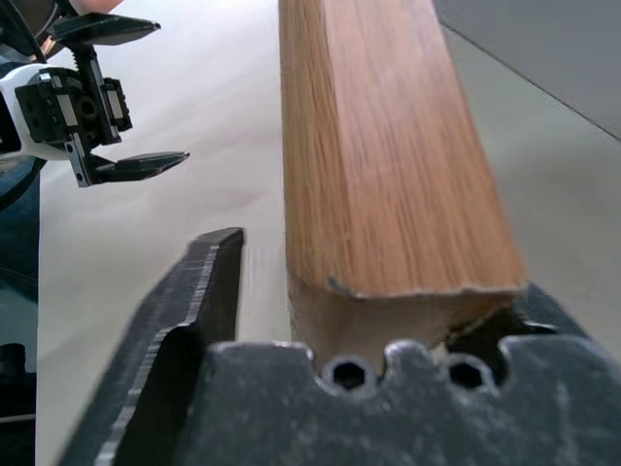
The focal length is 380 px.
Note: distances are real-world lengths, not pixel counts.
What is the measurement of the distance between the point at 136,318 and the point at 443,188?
0.06m

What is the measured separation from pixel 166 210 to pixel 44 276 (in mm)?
130

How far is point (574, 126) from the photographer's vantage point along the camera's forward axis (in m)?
0.22

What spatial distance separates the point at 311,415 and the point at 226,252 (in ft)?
0.13

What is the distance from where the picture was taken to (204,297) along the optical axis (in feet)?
0.22

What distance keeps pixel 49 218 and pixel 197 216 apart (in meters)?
0.18

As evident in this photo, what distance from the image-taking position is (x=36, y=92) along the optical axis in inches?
8.89

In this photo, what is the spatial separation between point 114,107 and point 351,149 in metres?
0.24

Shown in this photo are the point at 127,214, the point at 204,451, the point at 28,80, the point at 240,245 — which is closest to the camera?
the point at 204,451

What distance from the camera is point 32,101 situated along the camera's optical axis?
8.90 inches

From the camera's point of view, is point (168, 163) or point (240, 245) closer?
point (240, 245)

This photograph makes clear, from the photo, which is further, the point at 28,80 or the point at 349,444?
the point at 28,80

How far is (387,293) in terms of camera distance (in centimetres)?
6.1

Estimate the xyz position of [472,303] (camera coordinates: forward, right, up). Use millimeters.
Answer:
(64, 28, -12)

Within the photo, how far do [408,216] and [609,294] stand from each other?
0.16 m

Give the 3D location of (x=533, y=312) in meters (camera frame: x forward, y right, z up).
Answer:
(0.065, 0.039, -0.014)

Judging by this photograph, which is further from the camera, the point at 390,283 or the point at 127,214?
the point at 127,214

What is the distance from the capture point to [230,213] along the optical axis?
0.28m

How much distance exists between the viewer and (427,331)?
0.227 ft

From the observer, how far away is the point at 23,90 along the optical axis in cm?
22.4

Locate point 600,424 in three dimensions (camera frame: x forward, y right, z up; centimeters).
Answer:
(5.3, 4.1, -2.7)

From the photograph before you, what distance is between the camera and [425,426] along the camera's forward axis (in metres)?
0.05

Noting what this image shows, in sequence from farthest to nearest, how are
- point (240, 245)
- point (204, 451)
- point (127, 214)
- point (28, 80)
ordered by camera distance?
point (127, 214) → point (28, 80) → point (240, 245) → point (204, 451)
